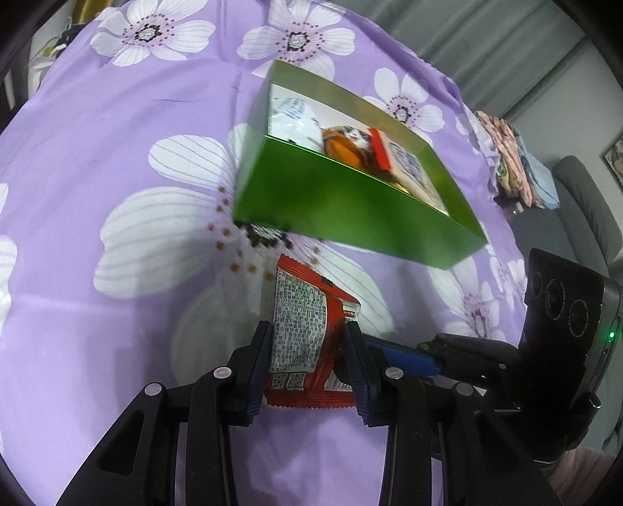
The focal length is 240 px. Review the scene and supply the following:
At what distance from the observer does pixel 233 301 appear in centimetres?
13.3

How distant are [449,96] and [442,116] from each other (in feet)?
0.208

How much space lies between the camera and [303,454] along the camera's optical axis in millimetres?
104

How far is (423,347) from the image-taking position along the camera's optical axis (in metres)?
0.138

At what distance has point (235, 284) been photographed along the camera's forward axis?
139 millimetres

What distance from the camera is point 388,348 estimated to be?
13.0 cm

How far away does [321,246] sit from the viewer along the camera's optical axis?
0.190m

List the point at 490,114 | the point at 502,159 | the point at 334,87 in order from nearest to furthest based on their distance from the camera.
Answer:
the point at 334,87 < the point at 502,159 < the point at 490,114

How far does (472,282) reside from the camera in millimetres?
308

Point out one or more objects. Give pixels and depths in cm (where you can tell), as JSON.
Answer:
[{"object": "red snack packet", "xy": [307, 334], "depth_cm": 11.6}, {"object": "green box", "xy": [350, 206], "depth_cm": 15.8}, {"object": "purple flowered cloth", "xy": [97, 156]}, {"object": "grey sofa", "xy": [583, 202]}]

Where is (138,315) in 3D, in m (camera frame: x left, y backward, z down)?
(0.090, -0.101, 0.026)

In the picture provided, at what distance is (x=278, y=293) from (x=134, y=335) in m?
0.081

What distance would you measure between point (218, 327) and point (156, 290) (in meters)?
0.041

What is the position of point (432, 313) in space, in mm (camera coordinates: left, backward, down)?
(-127, -220, 49)

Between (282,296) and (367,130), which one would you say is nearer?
(282,296)

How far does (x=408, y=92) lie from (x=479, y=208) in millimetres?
410

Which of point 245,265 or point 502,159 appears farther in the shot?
point 502,159

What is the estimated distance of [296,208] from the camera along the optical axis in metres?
0.155
